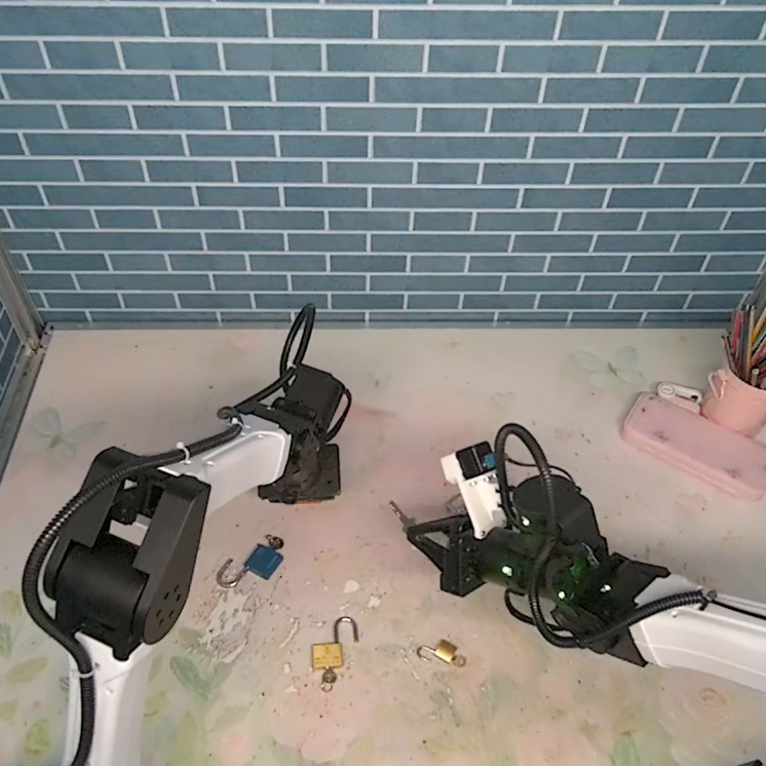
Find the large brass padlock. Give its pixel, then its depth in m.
(324, 655), 0.890 m
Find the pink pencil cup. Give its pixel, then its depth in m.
(750, 411), 1.059 m
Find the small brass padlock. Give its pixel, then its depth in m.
(447, 651), 0.892 m
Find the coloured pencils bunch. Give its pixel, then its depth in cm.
(761, 344), 105.2 cm
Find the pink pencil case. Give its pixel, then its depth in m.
(683, 436), 1.080 m
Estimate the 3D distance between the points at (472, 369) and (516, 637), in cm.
43.4
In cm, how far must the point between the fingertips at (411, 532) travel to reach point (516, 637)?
20.0
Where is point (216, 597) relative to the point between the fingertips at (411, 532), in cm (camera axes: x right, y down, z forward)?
-23.6, 9.8, 9.5
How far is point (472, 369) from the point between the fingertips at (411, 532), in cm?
41.3
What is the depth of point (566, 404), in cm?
114.0
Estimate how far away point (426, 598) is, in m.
0.940
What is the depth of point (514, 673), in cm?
88.0
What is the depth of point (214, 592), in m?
0.940
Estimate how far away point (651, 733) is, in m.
0.839
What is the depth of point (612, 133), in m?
1.010
